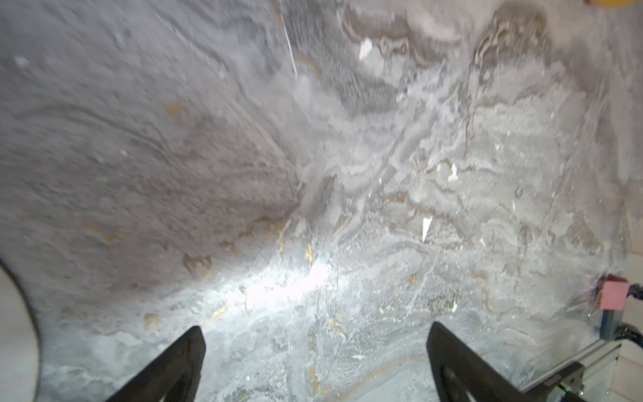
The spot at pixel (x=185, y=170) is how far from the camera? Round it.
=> The depth is 11 centimeters.
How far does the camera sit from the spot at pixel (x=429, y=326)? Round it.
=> The spot at pixel (x=429, y=326) sits about 21 centimeters away.
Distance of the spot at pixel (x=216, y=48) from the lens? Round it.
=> Looks like 11 centimeters.
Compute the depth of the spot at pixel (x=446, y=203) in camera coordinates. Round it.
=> Looks like 19 centimeters.
